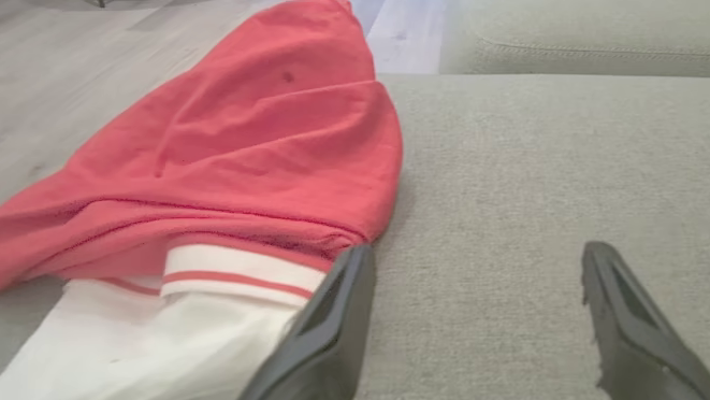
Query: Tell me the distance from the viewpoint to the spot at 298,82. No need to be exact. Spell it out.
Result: thirty centimetres
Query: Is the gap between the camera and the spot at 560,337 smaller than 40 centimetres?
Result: yes
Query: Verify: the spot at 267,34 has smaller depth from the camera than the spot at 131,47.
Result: yes
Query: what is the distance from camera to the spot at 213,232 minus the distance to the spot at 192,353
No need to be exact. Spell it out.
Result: three centimetres
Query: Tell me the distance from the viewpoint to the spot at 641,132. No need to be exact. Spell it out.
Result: thirty-two centimetres
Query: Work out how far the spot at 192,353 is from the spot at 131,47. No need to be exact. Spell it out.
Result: one hundred fifty-four centimetres
